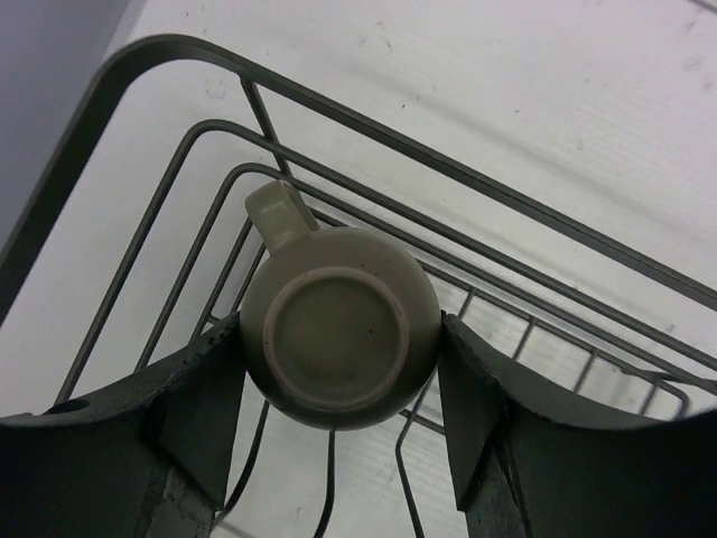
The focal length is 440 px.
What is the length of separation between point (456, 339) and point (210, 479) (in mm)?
73

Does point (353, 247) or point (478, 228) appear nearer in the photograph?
point (353, 247)

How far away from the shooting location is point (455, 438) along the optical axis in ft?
0.35

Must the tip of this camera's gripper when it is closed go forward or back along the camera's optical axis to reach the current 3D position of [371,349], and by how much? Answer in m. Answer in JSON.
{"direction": "back", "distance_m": 0.030}

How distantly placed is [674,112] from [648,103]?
0.01m

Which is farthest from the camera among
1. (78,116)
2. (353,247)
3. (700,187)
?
(700,187)

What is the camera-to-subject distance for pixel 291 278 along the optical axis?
12.1cm

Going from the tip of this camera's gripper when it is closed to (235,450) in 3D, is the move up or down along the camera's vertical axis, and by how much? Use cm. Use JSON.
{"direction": "down", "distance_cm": 6.4}

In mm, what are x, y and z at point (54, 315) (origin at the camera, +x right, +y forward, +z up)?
(-156, 216, -21)

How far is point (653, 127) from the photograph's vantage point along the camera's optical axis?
0.675ft

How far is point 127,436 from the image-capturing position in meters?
0.08

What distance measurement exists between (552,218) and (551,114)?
0.13 meters

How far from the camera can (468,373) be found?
3.77 inches

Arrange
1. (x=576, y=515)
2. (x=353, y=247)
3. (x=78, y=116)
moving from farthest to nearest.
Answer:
1. (x=353, y=247)
2. (x=78, y=116)
3. (x=576, y=515)

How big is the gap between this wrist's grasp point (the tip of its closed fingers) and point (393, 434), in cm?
8.8

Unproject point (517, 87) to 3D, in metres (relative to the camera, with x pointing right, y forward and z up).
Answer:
(0.072, 0.207, 0.088)

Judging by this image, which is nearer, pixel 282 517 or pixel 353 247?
pixel 353 247

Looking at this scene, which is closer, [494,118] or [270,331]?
[270,331]

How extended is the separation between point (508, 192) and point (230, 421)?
0.10 metres

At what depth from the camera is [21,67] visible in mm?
207

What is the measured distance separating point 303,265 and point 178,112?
138mm

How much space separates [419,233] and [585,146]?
89 millimetres

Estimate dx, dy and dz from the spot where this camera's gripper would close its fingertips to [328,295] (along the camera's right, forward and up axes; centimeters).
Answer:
(-0.2, -2.9, 1.8)

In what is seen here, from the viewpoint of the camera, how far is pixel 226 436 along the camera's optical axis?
0.12 m

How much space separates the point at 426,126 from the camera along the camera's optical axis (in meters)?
0.21

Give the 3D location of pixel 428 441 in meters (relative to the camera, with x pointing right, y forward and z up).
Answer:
(0.031, 0.213, -0.082)

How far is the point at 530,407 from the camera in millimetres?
71
